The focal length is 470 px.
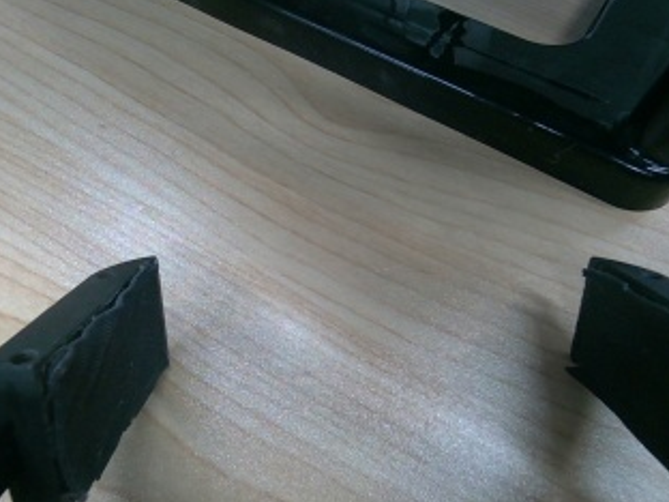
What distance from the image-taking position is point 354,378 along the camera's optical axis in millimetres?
98

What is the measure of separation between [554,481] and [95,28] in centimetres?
17.8

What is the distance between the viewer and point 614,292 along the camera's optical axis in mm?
77

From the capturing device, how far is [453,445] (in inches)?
3.63

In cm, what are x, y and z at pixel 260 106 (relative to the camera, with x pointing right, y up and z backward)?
(-2.1, 4.2, -13.4)

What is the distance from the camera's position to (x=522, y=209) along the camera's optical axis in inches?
4.65

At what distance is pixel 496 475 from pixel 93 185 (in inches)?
4.57

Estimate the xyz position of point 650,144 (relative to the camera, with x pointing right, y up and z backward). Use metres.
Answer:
(0.072, 0.024, -0.105)

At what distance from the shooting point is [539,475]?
90 millimetres

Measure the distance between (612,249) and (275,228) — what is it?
0.268 ft

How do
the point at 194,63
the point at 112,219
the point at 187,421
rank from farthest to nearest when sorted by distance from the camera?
1. the point at 194,63
2. the point at 112,219
3. the point at 187,421

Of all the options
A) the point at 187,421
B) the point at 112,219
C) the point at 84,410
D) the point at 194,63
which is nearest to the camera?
the point at 84,410

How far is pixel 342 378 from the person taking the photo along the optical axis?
0.098 m

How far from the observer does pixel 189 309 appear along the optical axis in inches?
4.14

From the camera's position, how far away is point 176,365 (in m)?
0.099

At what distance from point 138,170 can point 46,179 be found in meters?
0.024

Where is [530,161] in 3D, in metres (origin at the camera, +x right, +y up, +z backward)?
(0.051, 0.023, -0.122)

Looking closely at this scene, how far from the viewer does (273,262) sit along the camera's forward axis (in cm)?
11.1

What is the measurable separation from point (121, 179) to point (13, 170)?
1.18 inches

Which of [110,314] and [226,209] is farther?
[226,209]

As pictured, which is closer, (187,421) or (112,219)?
(187,421)

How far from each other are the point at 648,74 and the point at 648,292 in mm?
72

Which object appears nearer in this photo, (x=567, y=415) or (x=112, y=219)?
(x=567, y=415)
